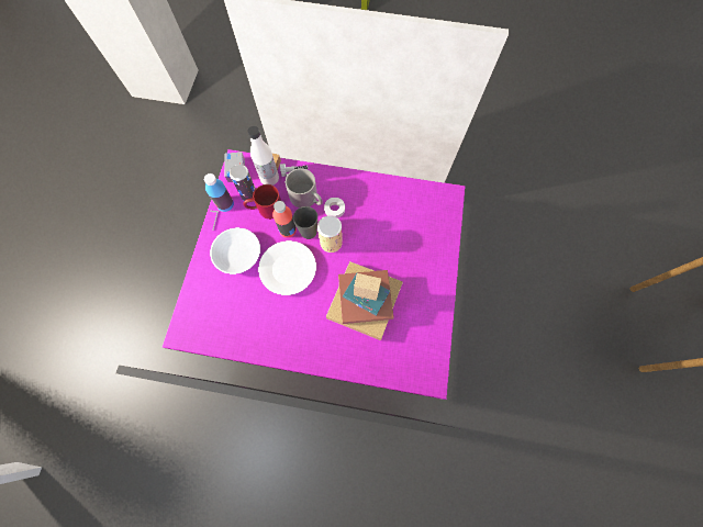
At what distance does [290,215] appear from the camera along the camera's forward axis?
3.586 ft

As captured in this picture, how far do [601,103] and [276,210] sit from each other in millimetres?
2213

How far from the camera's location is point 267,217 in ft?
3.949

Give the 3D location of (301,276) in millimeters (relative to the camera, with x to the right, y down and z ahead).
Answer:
(-146, 37, 1146)

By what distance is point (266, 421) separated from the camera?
1689 mm

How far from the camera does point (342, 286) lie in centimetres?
108.0

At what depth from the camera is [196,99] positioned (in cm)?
227.2

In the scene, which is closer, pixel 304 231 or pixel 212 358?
pixel 304 231

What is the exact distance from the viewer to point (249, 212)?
1.219m

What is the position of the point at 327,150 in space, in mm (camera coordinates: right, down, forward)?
(-103, -493, 1714)

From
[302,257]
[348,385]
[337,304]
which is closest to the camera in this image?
[337,304]

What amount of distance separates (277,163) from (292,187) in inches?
3.79

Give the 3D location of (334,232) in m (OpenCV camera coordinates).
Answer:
(-0.046, -0.085, 1.065)

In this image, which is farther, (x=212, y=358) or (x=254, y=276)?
(x=212, y=358)

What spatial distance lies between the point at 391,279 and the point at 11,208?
2110mm

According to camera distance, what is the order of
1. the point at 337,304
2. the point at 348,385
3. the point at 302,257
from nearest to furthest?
the point at 337,304 → the point at 302,257 → the point at 348,385

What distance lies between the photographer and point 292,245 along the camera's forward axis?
1.166 metres

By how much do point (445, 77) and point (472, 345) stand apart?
1150 millimetres

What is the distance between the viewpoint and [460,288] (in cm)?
189.7

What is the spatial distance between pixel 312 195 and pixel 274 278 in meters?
0.274

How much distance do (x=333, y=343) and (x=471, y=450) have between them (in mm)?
982

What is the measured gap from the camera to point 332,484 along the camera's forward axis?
160.8 cm
